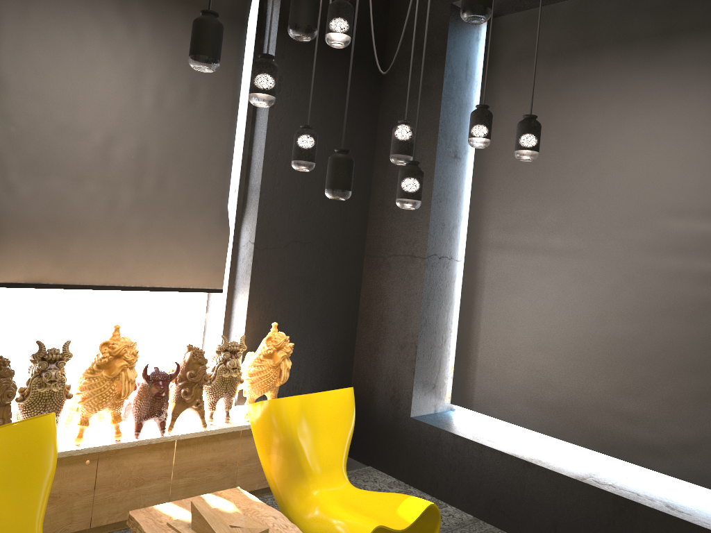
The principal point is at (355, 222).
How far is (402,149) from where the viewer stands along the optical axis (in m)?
3.22

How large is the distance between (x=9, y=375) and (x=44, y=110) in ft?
5.15

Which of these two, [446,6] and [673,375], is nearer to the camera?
[673,375]

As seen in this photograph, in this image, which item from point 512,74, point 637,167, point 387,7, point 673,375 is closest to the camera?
point 673,375

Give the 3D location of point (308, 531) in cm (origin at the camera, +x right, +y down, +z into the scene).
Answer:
(-24, 162, 321)

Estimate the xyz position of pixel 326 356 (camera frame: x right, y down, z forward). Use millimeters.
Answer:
(-233, 1085, 4959)

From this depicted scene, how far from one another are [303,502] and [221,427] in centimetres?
81

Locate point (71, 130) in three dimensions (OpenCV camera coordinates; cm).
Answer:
(-174, -56, 378)

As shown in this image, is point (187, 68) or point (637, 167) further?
point (187, 68)

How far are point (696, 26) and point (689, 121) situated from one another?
1.99 ft

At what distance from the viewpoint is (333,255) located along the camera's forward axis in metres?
4.96

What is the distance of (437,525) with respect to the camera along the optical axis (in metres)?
3.33

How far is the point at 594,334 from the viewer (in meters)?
4.11

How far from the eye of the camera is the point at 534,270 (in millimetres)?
4479

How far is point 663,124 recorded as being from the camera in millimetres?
3914

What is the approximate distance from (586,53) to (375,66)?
1.69 metres

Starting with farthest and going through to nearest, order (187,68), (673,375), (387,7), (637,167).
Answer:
(387,7) → (187,68) → (637,167) → (673,375)

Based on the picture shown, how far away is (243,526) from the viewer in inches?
116

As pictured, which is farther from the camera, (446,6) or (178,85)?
(446,6)

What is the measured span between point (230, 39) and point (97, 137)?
1.24 meters

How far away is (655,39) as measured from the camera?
4008mm

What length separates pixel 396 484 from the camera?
459 cm

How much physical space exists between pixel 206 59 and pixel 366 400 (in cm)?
1915
